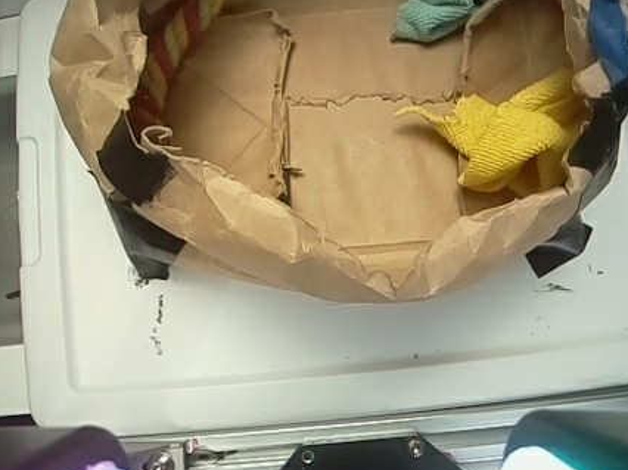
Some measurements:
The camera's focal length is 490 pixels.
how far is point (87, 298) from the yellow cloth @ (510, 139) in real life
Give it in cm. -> 24.6 centimeters
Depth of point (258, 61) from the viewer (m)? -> 0.307 meters
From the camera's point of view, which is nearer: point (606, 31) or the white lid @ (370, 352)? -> point (606, 31)
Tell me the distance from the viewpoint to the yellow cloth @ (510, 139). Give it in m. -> 0.240 meters
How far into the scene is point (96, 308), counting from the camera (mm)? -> 277 millimeters
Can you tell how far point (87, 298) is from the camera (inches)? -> 10.9 inches
